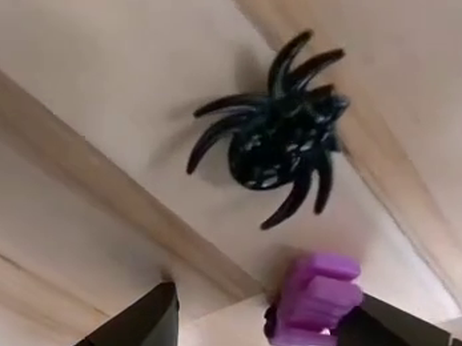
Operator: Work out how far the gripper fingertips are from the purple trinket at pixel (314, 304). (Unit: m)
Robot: 0.019
